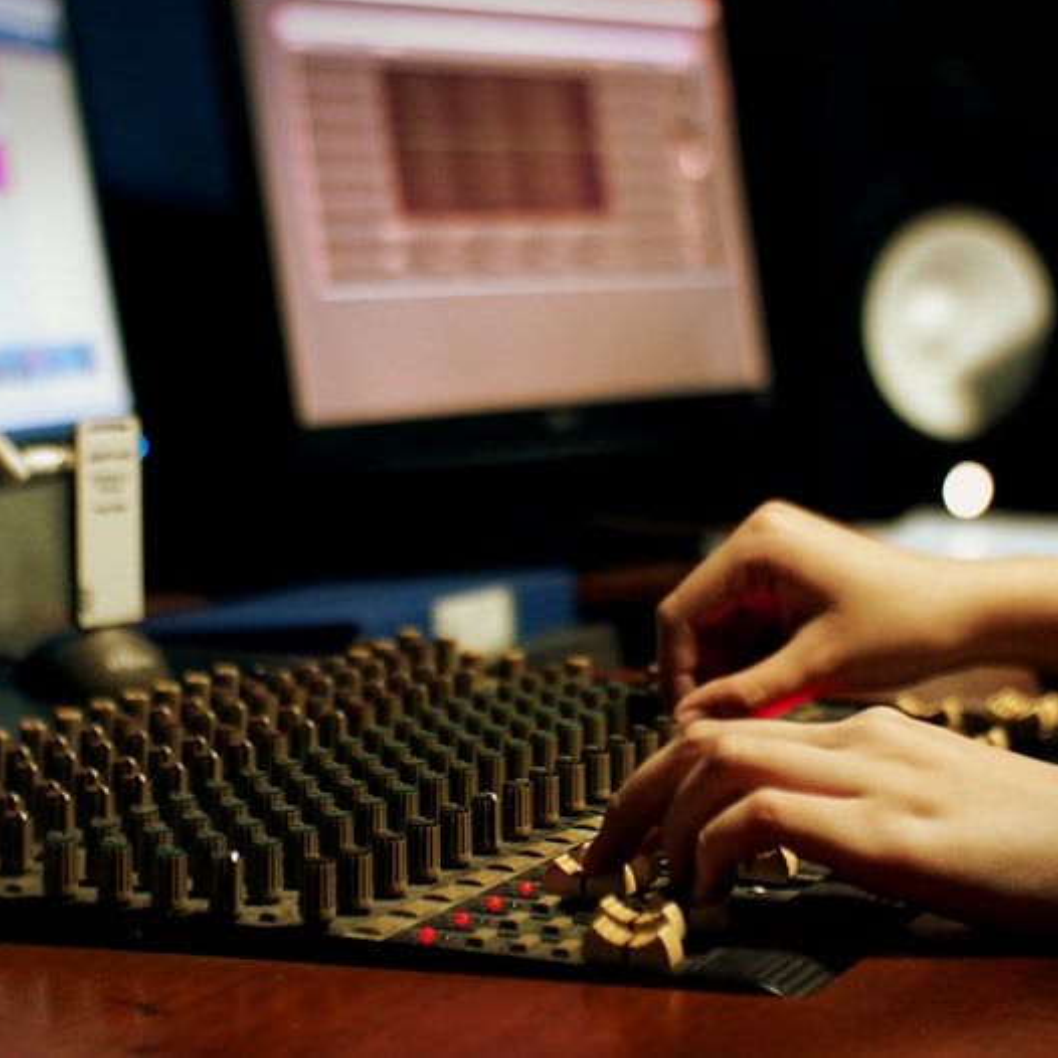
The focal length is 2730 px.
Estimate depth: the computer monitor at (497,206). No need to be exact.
2.1 m
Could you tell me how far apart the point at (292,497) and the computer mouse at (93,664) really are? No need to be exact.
0.8 m
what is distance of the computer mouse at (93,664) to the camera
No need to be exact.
1.4 m
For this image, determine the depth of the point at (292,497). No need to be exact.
2.2 m
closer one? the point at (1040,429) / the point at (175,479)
the point at (175,479)
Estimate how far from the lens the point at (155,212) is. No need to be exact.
2.2 m
